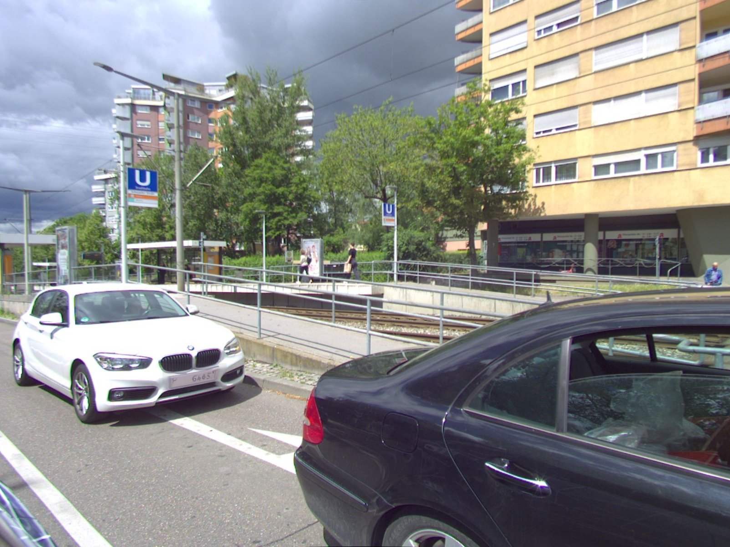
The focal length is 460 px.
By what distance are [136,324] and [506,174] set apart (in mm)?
20613

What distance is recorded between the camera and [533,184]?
87.5 feet

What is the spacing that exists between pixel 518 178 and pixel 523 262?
8.98 meters

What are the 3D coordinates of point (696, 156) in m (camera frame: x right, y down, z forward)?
(15.43, -5.32, 21.21)

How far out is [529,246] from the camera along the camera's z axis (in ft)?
101

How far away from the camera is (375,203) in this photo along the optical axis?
156 feet

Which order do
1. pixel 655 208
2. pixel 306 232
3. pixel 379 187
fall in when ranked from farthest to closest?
pixel 306 232 > pixel 379 187 > pixel 655 208

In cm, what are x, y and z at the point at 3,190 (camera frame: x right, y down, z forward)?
(-3152, -705, 3966)

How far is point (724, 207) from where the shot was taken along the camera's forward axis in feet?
70.3

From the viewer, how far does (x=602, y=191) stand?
23.9m

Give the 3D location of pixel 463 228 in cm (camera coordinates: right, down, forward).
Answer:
(588, -260, 2716)

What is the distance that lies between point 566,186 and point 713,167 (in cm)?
654

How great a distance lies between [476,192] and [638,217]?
1059 centimetres

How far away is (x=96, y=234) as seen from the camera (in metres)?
70.2

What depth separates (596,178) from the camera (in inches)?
952

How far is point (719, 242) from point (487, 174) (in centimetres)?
1118

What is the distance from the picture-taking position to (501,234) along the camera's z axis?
31401 mm

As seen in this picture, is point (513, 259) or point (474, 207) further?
point (513, 259)

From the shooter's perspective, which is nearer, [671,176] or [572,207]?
[671,176]

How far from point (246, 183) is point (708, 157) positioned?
4548 centimetres

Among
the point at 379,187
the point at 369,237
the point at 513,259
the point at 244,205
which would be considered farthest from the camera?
the point at 244,205

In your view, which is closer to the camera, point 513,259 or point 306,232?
point 513,259

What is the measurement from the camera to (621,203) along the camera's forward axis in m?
23.3
